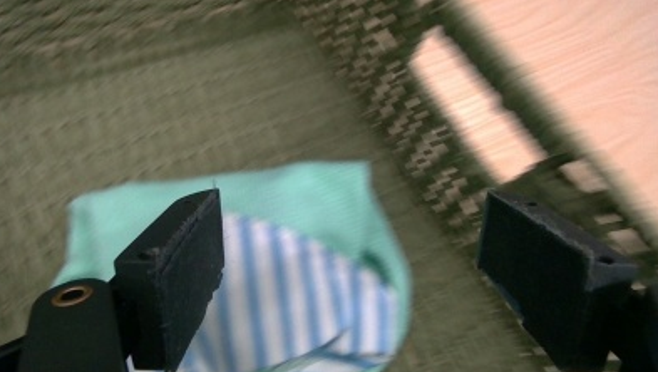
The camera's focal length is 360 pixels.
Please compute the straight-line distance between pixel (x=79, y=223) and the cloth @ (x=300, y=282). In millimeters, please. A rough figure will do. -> Pixel (x=79, y=223) and the cloth @ (x=300, y=282) sit about 130 mm from each other.
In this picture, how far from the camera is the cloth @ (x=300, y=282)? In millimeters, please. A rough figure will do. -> The cloth @ (x=300, y=282) appears at a camera distance of 204 mm.
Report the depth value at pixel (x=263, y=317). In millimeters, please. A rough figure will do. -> Seen from the camera, pixel (x=263, y=317) lies at a depth of 196 mm.
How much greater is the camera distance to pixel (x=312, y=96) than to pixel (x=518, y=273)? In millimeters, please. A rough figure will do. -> Subtracting the depth of pixel (x=518, y=273) from that of pixel (x=312, y=96) gives 182 mm.
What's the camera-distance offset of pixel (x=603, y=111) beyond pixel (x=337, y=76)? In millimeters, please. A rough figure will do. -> The depth of pixel (x=603, y=111) minus the depth of pixel (x=337, y=76) comes out to 41 mm.
